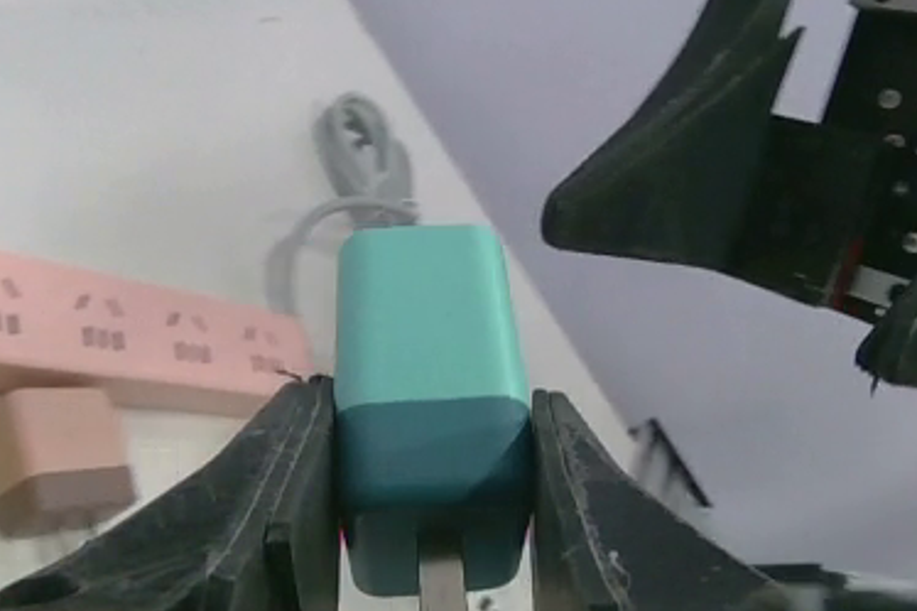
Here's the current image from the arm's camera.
Prompt: The teal cube charger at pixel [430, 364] is where the plug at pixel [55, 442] needs to go. Does it have to move closer to the camera or farther from the camera?
Response: closer

Prompt: Which way, left or right, should the teal cube charger be dragged across the image to reach the plug?
Response: left

Prompt: The gripper's maximum opening is 2 inches. Is the teal cube charger narrow enough to go between the fingers? Write 1 for yes and 0 for no.
Response: 1

